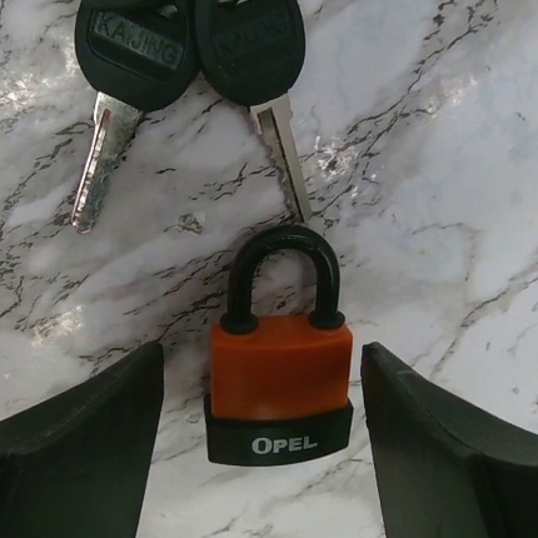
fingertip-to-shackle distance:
1.4 cm
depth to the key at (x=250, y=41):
10.9 cm
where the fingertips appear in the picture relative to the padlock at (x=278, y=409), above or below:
above
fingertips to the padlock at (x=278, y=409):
1.7 cm
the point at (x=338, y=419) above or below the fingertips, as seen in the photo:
below
